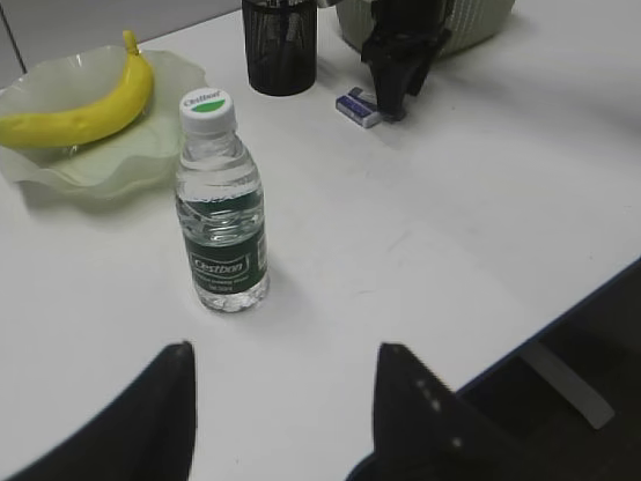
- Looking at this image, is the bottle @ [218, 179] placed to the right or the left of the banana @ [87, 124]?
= right
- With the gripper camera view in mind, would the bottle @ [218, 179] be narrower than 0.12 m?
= Yes
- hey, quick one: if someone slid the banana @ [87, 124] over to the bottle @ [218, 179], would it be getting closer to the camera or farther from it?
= closer
